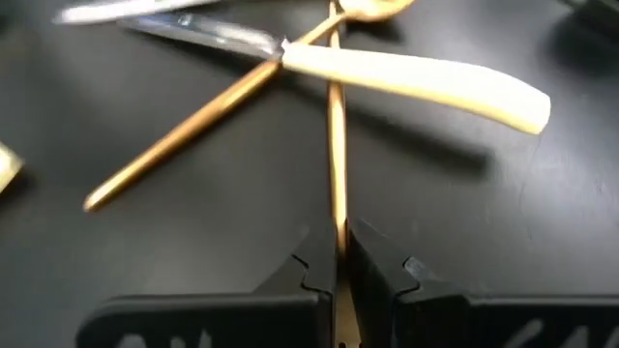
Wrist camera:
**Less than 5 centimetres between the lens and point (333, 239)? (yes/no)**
No

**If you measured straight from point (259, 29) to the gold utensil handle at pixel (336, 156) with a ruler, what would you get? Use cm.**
Around 9.0 centimetres

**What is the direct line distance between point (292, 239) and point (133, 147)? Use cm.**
Around 7.9 centimetres

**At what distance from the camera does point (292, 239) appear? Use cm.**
Around 11.0 centimetres

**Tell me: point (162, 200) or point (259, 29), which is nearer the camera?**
Point (162, 200)

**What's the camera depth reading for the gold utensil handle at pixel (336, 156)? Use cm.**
Around 12.2 centimetres

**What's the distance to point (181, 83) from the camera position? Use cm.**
Around 15.0 centimetres

